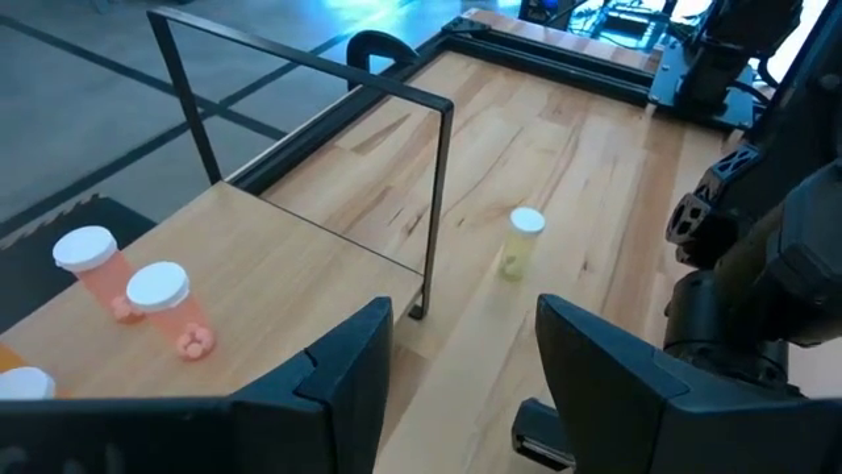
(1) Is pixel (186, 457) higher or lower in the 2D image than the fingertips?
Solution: lower
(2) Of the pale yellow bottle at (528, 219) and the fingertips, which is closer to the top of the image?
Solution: the pale yellow bottle at (528, 219)
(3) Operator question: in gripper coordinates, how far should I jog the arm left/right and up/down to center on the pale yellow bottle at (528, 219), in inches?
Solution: right: 2.6 inches, then down: 1.6 inches
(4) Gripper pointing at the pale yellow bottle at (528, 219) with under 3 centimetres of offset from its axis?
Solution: nope
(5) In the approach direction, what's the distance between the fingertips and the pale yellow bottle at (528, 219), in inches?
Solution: 8.4 inches
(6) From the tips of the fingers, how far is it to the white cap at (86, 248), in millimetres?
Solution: 218 millimetres
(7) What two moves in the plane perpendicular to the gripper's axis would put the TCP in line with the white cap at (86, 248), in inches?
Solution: left: 7.4 inches, then down: 0.9 inches
